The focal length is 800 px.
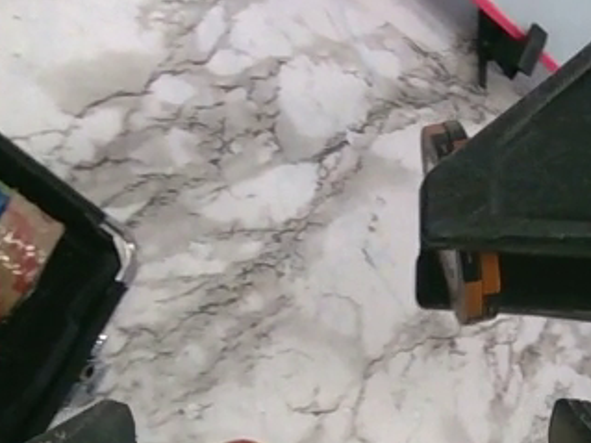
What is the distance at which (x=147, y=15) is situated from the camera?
368 millimetres

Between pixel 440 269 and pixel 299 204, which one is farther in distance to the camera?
pixel 299 204

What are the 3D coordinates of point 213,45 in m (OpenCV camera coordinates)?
(-0.036, -0.080, 0.387)

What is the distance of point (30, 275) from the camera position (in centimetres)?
24.5

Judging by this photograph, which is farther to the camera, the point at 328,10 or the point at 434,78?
the point at 434,78

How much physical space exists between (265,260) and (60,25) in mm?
126

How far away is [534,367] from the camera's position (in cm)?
47.3

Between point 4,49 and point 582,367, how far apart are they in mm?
386

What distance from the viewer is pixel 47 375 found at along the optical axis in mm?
243

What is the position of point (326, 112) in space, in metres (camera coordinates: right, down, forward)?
(0.018, -0.055, 0.424)

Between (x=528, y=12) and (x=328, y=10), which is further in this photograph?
(x=528, y=12)

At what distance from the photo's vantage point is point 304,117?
0.412 metres

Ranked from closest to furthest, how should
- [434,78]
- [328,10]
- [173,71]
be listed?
[173,71], [328,10], [434,78]

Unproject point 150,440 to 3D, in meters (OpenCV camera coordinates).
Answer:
(-0.054, 0.082, 0.301)

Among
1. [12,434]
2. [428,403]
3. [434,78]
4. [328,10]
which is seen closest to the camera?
[12,434]

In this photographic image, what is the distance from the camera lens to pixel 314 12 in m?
0.441

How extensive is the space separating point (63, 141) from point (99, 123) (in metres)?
0.018

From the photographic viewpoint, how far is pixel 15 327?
251 mm

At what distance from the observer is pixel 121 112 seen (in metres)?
0.343

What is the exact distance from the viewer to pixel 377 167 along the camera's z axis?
1.427 feet

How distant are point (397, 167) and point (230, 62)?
11.1cm

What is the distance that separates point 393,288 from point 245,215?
9.4 cm

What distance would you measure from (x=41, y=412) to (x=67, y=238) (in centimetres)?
6.1
